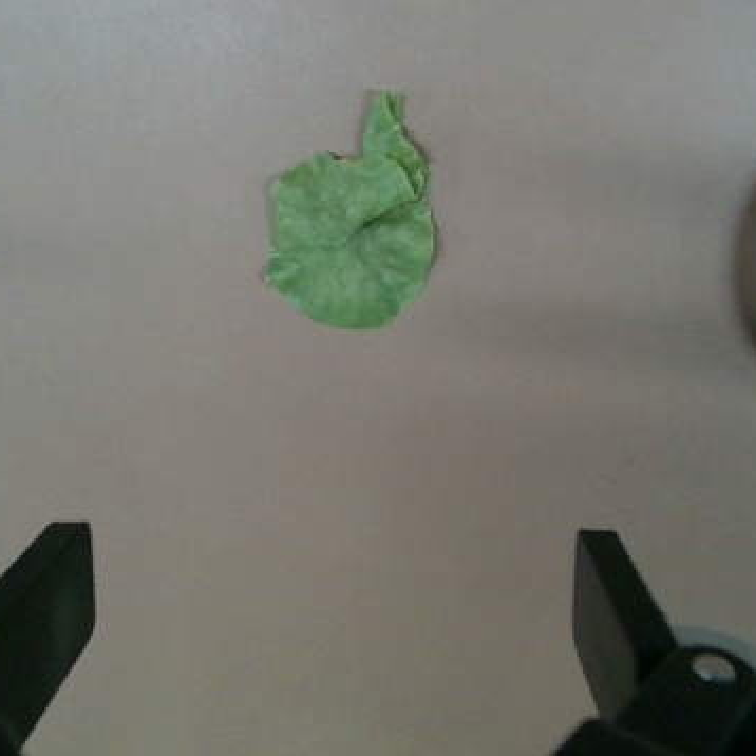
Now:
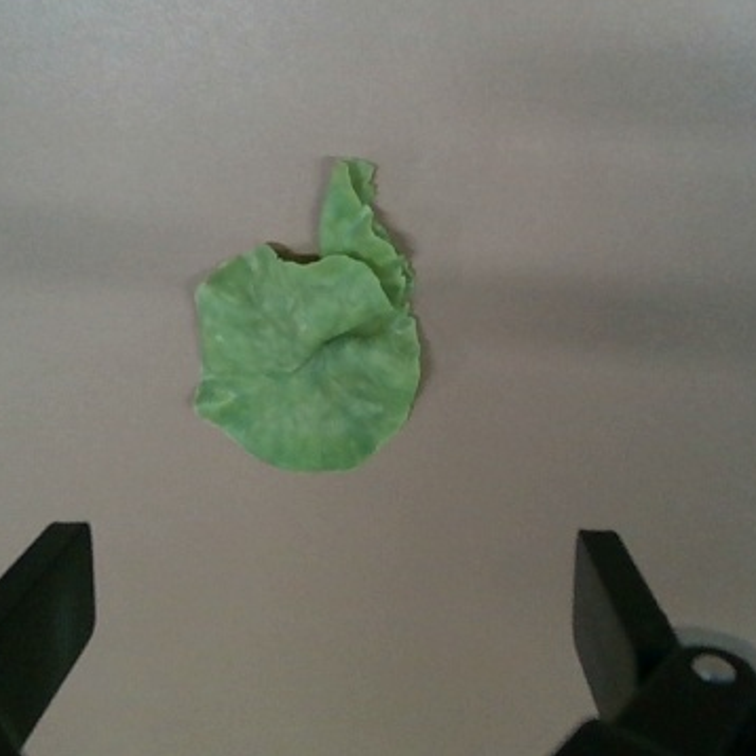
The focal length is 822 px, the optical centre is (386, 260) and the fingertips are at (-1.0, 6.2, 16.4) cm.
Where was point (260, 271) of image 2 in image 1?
[318, 172]
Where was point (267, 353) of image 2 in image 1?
[322, 232]
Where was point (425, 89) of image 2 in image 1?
[440, 41]
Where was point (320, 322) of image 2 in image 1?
[363, 205]
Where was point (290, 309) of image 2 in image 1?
[341, 196]
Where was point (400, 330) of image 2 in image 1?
[419, 216]
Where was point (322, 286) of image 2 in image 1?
[365, 177]
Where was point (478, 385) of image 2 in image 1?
[475, 260]
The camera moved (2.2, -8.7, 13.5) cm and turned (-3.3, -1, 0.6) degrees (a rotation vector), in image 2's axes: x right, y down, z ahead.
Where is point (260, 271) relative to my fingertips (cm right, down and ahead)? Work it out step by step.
In image 1: (318, 172)
Lens distortion: small
Corrected for the turn = (318, 172) rotated by (3.3, 1, -0.6) degrees = (331, 125)
Parallax in y = 125 - 271 = -146 px
Pixels from centre = 125 - 260 = -135 px
Depth = (focal length * move down - pixels from centre * move ahead) / parallax = (822 * (-8.7) - (-135) * 13.5) / (-146) = (-7151.4 - (-1822.5)) / (-146) = -5328.9 / (-146) = 36.5 cm
Right of the camera = (x - centre x) * depth / focal length = (260 - 386) * 36.5 / 822 = -5.6 cm
Down from the camera = (y - centre y) * depth / focal length = (271 - 260) * 36.5 / 822 = 0.5 cm
From the fingertips = (right, down, depth) - fingertips = (-5.6, 0.5, 36.5) - (-1.0, 6.2, 16.4) = (-4.6, -5.7, 20.1) cm
Between the fingers? no
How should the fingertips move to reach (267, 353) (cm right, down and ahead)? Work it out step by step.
In image 1: (322, 232)
Lens distortion: small
Corrected for the turn = (322, 232) rotated by (3.3, 1, -0.6) degrees = (336, 185)
Parallax in y = 185 - 353 = -168 px
Pixels from centre = 185 - 260 = -75 px
Depth = (focal length * move down - pixels from centre * move ahead) / parallax = (822 * (-8.7) - (-75) * 13.5) / (-168) = (-7151.4 - (-1012.5)) / (-168) = -6138.9 / (-168) = 36.5 cm
Right of the camera = (x - centre x) * depth / focal length = (267 - 386) * 36.5 / 822 = -5.3 cm
Down from the camera = (y - centre y) * depth / focal length = (353 - 260) * 36.5 / 822 = 4.1 cm
From the fingertips = (right, down, depth) - fingertips = (-5.3, 4.1, 36.5) - (-1.0, 6.2, 16.4) = (-4.3, -2.1, 20.1) cm
Between the fingers? no
